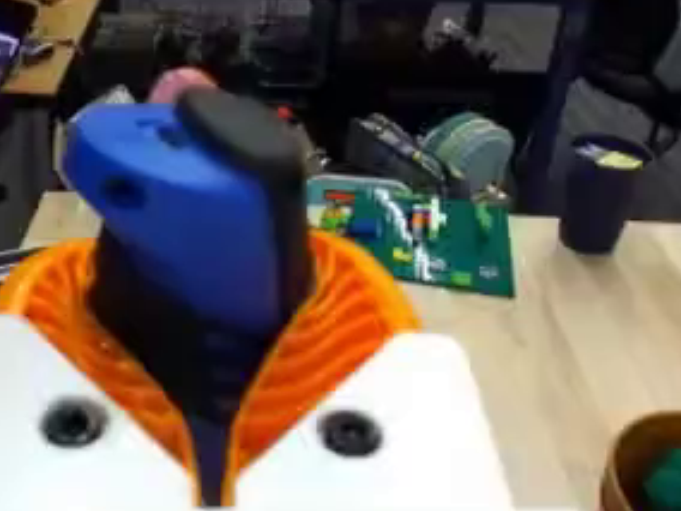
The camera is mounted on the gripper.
(1) Is pixel (46, 17) farther from the camera than pixel (372, 161), or is it the other way around?
Solution: pixel (46, 17)
(2) Assess if pixel (73, 22) is at a larger distance from the camera than pixel (648, 39). (yes/no)
Solution: No.
(3) Please report the distance between the lens and pixel (29, 128). Answer in feet. Leave out the unit.
Solution: 5.2
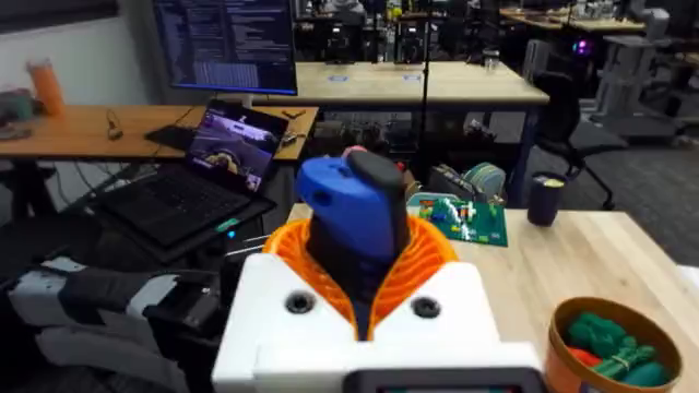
(4) Is pixel (510, 335) farther from the camera than pixel (287, 102), or is it the other way around?
Solution: pixel (287, 102)
(5) Assess if pixel (238, 134) is at a larger distance from the camera than pixel (99, 82). (yes/no)
Solution: No.
(6) Please report the distance between the lens and pixel (338, 92). Answer in feet. Leave out the unit.
Solution: 8.1
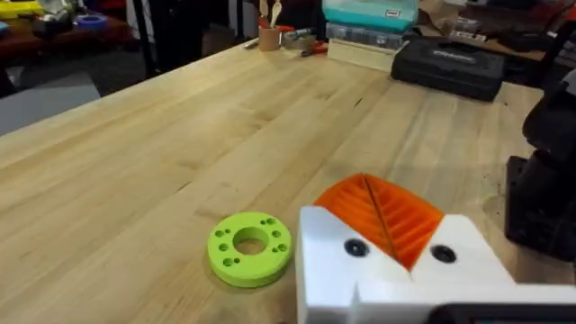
(7) Is pixel (215, 85) farther from the camera than pixel (196, 283), or is it the other way around?
Solution: pixel (215, 85)
(8) Assess if pixel (106, 47) is at a larger distance from the camera than pixel (188, 254). (yes/no)
Solution: Yes.
(9) Please report the distance between the lens and pixel (284, 211). Answer in feet. Leave out the unit.
Solution: 1.3
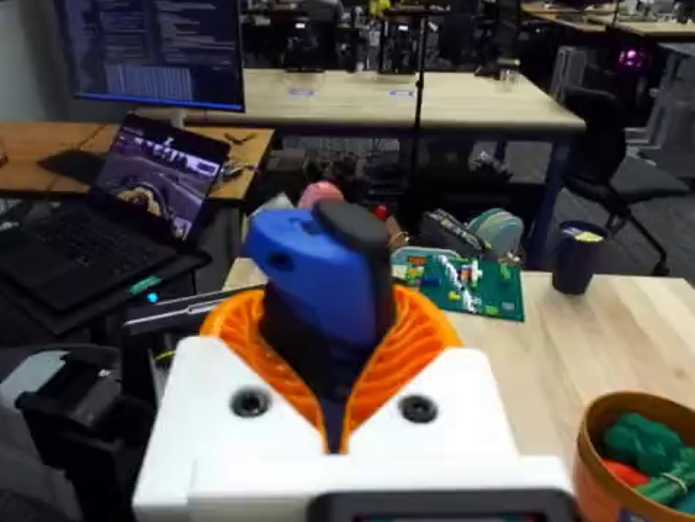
(10) Is pixel (327, 131) farther from the camera than pixel (681, 172), or is it the other way around?
Solution: pixel (681, 172)
(11) Assess if pixel (372, 165) is at a larger distance from the camera than pixel (53, 400). (yes/no)
Solution: Yes.
(12) Please report the distance between the lens and pixel (590, 271). Answer in feet. Leave out the unit.
Solution: 2.8
